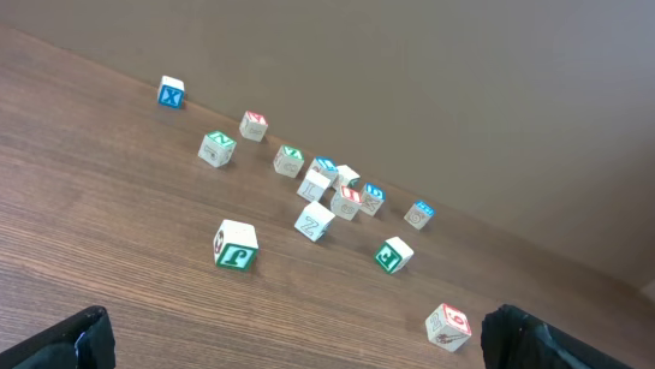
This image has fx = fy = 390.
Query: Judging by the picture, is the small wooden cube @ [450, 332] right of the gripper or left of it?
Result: Right.
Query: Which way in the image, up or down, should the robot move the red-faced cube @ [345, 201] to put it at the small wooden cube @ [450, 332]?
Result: Down.
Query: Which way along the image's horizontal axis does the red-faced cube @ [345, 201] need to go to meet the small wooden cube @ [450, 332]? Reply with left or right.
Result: Right.
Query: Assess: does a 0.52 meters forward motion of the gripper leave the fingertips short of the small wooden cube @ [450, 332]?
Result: No.
